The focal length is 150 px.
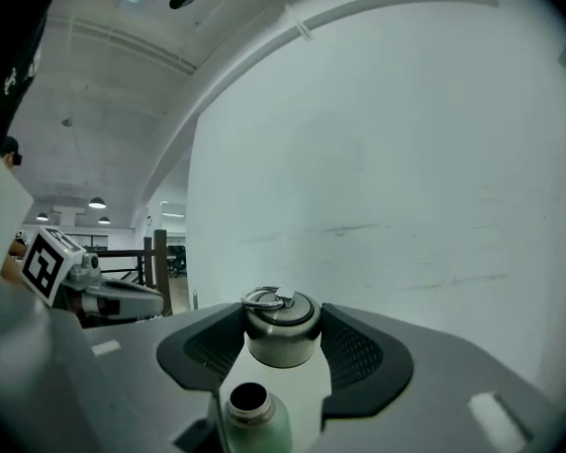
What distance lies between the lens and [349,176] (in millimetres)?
367

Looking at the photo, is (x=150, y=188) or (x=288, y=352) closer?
(x=288, y=352)

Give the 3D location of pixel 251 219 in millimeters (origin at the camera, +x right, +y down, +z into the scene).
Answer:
(-117, -25, 556)

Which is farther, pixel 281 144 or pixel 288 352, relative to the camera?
pixel 281 144

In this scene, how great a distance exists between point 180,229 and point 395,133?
5.41 meters

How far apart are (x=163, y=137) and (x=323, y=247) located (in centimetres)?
248.4

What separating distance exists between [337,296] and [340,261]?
94 mm

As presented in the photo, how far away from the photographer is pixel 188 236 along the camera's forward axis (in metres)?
0.89

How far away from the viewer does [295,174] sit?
1.508ft

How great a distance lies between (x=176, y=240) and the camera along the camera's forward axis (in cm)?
453.8

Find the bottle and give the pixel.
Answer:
(258, 427)

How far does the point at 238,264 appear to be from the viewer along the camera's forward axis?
1.919ft

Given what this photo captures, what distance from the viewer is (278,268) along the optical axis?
472 mm

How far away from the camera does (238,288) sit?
58.0 cm

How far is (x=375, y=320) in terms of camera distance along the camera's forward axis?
60 millimetres

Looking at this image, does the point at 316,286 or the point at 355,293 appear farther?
the point at 316,286

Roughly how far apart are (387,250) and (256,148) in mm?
571

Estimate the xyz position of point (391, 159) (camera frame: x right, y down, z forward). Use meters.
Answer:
(0.260, -0.165, 0.307)
